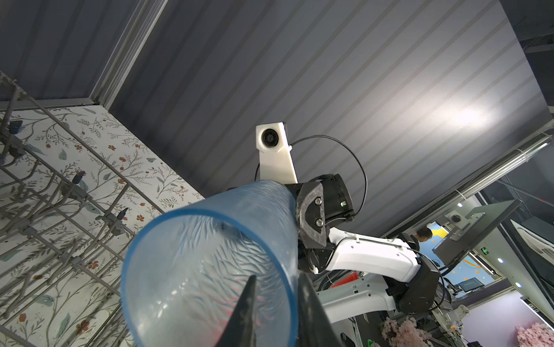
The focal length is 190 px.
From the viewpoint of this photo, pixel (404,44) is 20 inches away.
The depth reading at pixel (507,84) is 21 inches.
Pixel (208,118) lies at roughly 25 inches from the camera.
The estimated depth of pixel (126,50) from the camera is 22 inches.
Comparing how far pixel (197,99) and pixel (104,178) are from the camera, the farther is pixel (197,99).
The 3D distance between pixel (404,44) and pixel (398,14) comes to 3 inches.
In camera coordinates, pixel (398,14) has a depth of 20 inches.
